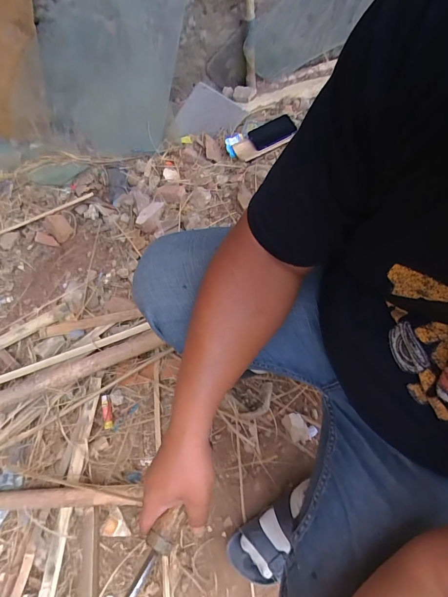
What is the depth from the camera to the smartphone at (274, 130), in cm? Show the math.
Edges: (251, 142), (293, 122)
True span across the view ≈ 15.3 cm
Apparent span = √((293 - 251)² + (142 - 122)²) = 47 px
Focal length ≈ 340 px
Depth = focal length · true span / apparent span = 340 · 15.3 / 47 = 110.7 cm
